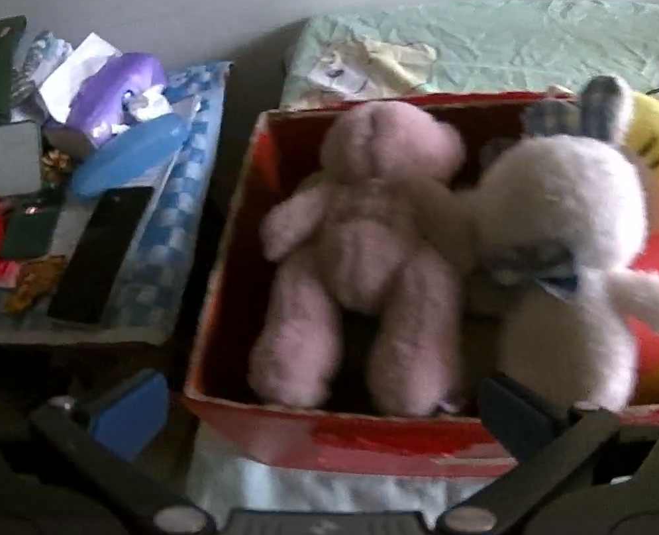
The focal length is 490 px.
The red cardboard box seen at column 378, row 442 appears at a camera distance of 0.189 metres.
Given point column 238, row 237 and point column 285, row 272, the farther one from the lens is point column 238, row 237.
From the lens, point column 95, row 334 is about 0.407 metres away.
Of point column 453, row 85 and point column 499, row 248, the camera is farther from point column 453, row 85.
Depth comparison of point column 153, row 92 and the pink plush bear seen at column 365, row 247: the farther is point column 153, row 92.
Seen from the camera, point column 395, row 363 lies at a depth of 0.188 metres.
